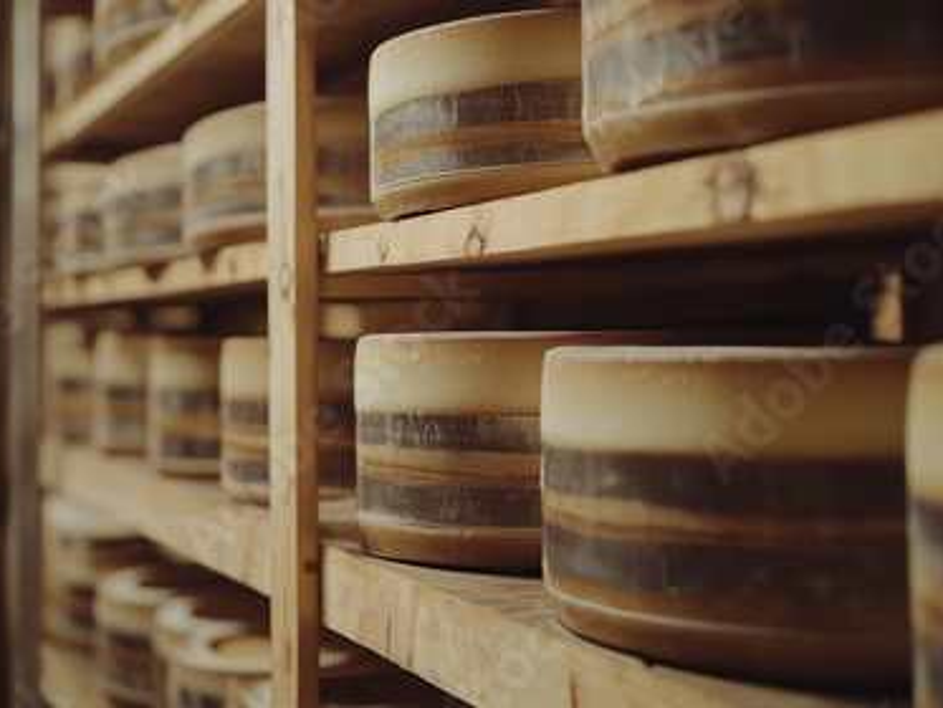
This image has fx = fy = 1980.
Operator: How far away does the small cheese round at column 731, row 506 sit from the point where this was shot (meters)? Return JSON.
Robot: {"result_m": 1.65}
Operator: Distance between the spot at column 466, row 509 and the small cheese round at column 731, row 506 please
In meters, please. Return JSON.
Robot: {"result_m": 0.54}
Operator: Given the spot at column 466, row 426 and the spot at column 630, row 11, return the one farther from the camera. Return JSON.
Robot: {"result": "spot at column 466, row 426"}
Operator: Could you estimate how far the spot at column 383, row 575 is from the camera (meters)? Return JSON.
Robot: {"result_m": 2.24}
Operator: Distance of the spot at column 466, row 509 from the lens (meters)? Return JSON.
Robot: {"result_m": 2.15}
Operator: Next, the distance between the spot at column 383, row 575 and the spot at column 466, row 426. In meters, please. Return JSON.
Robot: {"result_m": 0.22}
